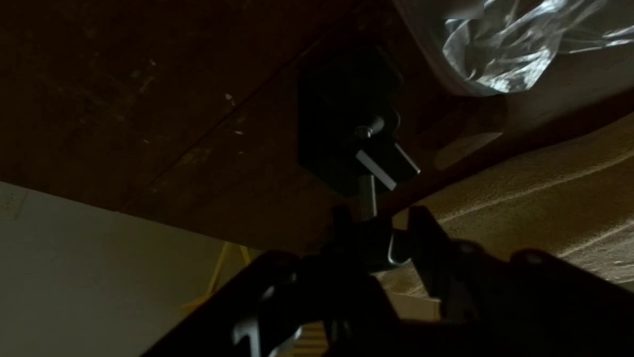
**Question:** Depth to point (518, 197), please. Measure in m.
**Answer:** 0.347 m

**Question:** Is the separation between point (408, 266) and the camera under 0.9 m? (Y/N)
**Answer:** Y

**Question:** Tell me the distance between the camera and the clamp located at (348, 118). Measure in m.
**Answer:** 0.222 m

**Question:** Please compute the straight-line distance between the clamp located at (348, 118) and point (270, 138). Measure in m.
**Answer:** 0.095 m

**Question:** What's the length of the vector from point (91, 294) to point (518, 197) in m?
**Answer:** 1.355 m

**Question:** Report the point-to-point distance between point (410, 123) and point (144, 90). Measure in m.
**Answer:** 0.184 m

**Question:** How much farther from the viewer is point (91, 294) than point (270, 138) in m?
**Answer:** 0.978 m

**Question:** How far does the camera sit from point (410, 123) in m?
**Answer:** 0.290 m

